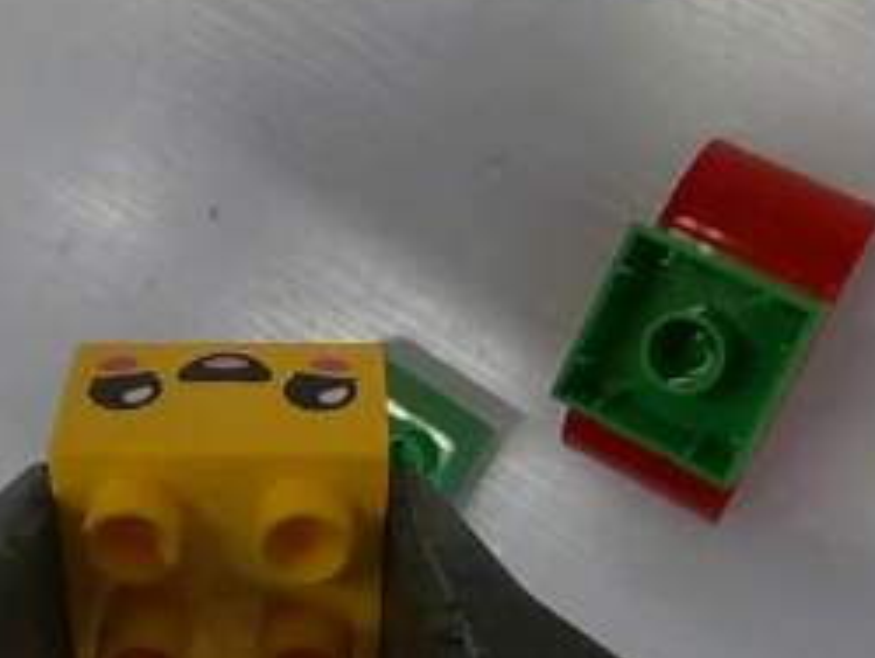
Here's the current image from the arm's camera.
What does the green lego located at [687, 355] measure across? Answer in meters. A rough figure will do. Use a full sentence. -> The width across the green lego located at [687, 355] works out to 0.03 m.
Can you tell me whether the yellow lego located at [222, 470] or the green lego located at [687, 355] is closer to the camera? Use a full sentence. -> In this photo, of the yellow lego located at [222, 470] and the green lego located at [687, 355], the one closer to the camera is the yellow lego.
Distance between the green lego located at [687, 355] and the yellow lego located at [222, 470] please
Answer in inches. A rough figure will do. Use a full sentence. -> A string stretched from the green lego located at [687, 355] to the yellow lego located at [222, 470] would measure 5 in.
